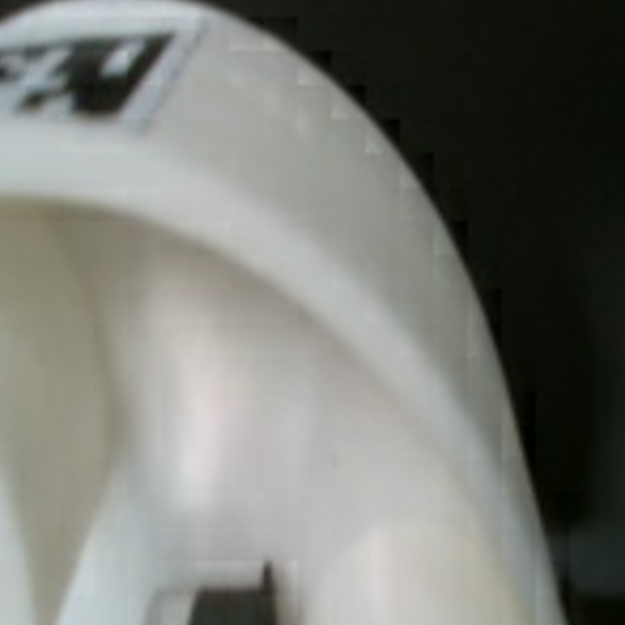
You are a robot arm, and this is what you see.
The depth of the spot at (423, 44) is 7.7 centimeters.
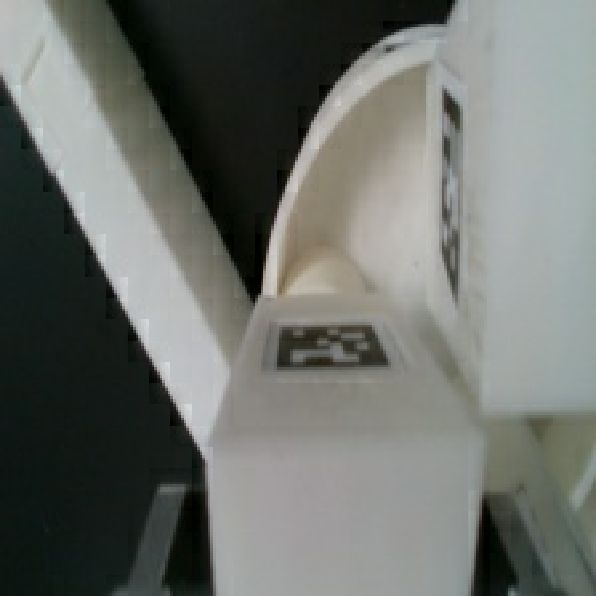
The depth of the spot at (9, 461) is 19.5 centimeters.
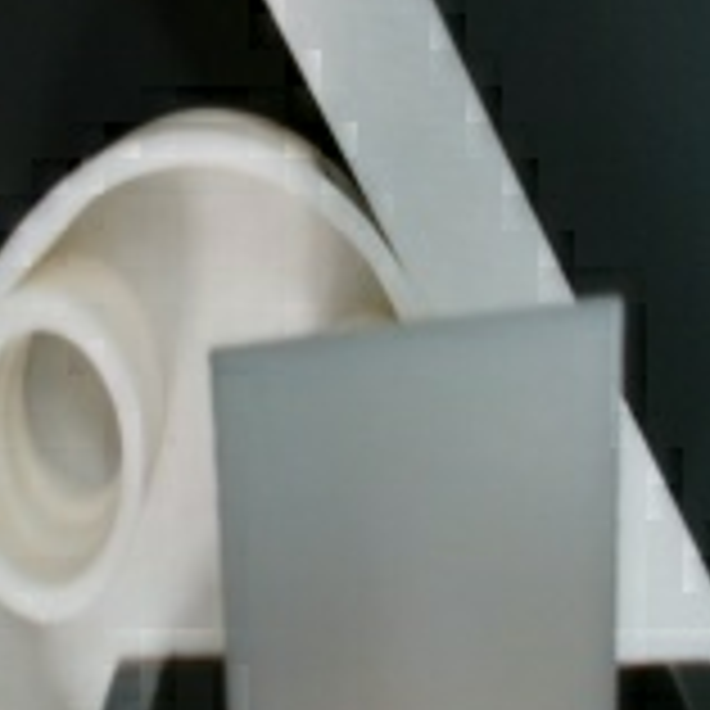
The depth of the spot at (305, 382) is 7.1 centimeters.
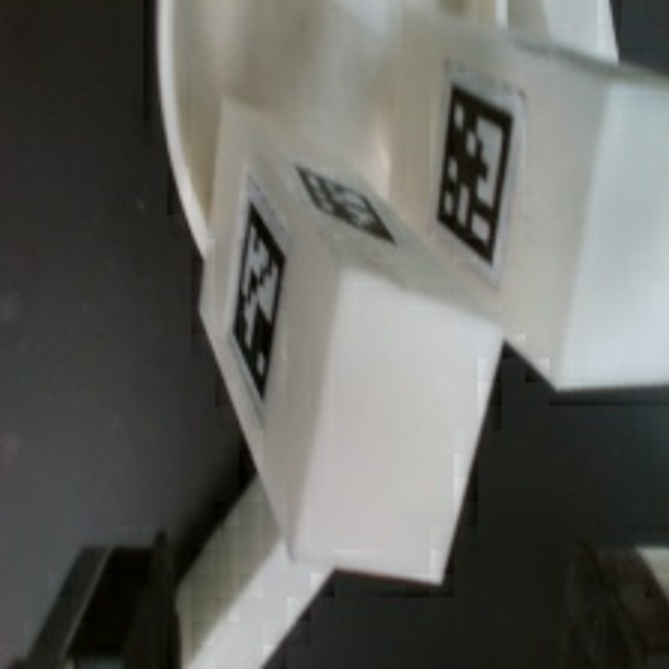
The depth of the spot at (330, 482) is 9.0 centimeters.
